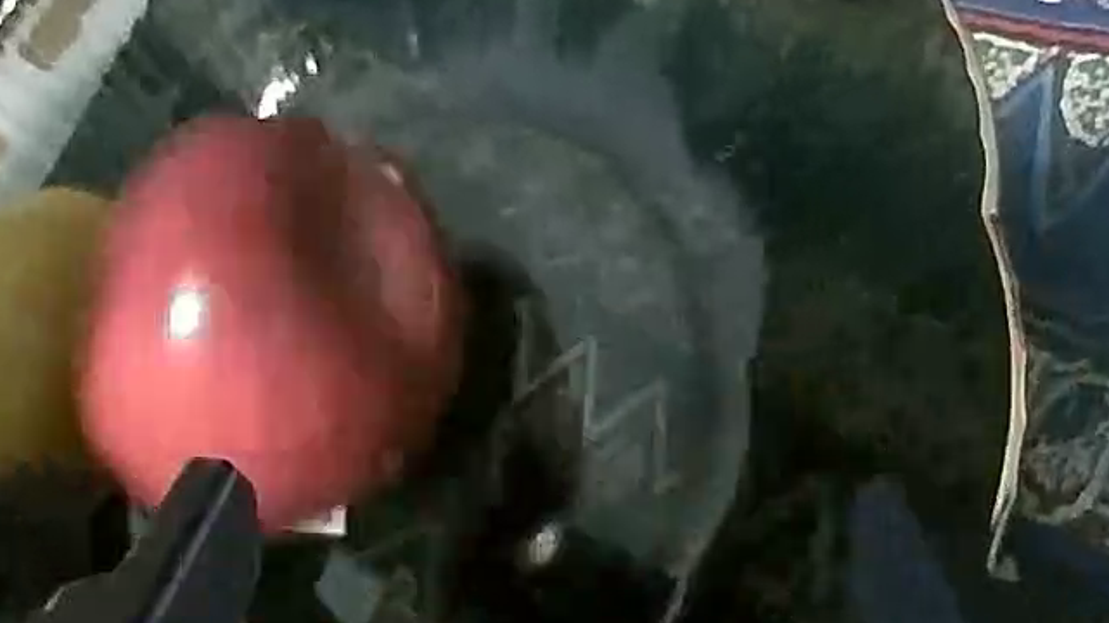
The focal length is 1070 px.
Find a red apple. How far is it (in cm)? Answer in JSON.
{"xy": [274, 322], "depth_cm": 15.5}
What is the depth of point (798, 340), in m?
0.173
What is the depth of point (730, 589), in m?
0.163
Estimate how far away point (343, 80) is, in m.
0.245
